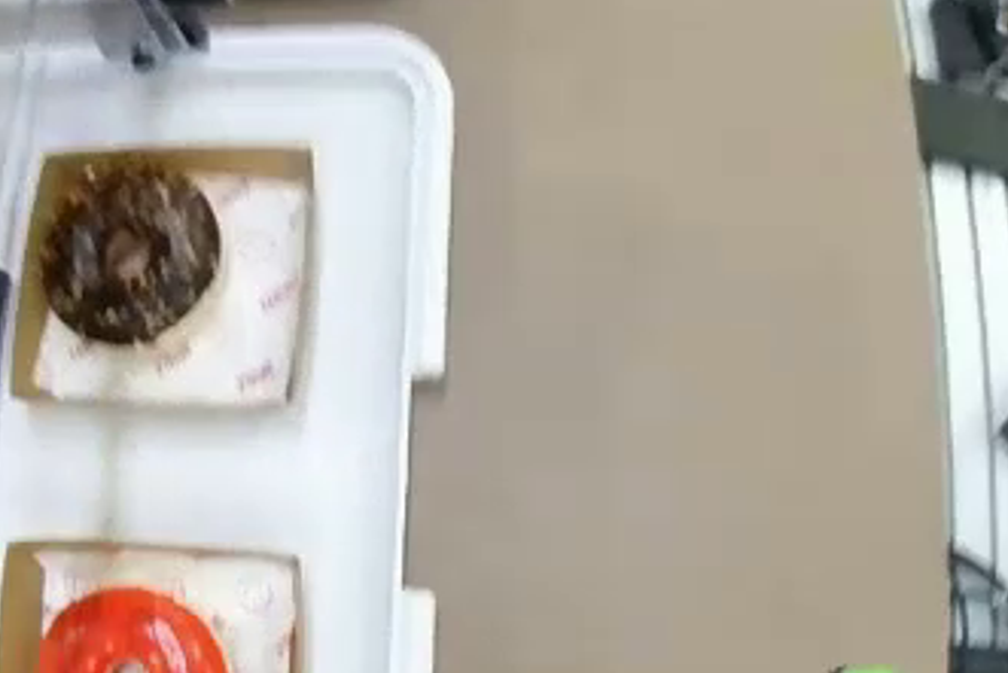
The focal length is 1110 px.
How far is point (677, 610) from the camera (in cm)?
49.3
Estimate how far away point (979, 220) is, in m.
0.67
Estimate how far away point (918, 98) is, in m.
0.68
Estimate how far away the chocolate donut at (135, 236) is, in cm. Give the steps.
Actual size: about 8.9 cm
Opposite edges: (101, 343), (160, 167)
Size in pixels = sqrt((160 - 101)^2 + (343 - 167)^2) = 186 px
Distance from the camera = focal length * actual size / size in pixels = 1110 * 8.9 / 186 = 53.1 cm
